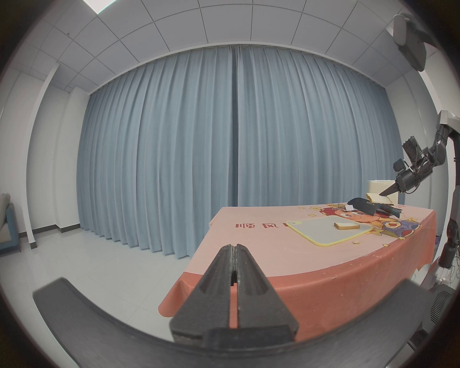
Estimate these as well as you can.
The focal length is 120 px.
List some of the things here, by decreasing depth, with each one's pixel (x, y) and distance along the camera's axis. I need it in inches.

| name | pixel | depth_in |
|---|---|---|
| blue curtain | [155, 163] | 51.3 |
| cutting board | [322, 232] | 11.7 |

